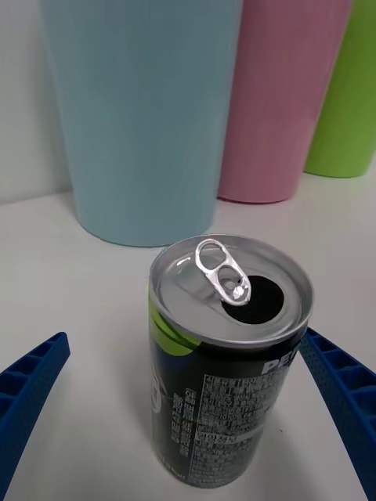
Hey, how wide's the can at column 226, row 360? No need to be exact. Approximately 5 centimetres
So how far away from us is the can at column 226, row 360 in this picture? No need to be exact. Approximately 8 centimetres
